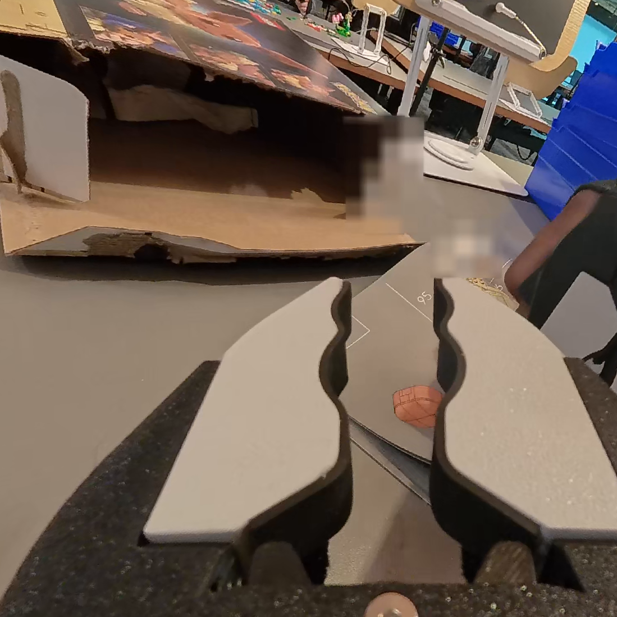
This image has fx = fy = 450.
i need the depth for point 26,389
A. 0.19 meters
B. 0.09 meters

A

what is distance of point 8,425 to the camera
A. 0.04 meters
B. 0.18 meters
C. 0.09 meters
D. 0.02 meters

B

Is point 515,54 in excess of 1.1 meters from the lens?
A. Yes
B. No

B

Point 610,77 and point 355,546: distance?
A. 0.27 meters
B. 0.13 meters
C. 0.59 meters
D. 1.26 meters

C

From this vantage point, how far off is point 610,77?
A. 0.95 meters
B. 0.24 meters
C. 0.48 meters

C

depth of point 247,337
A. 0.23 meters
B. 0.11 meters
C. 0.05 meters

B

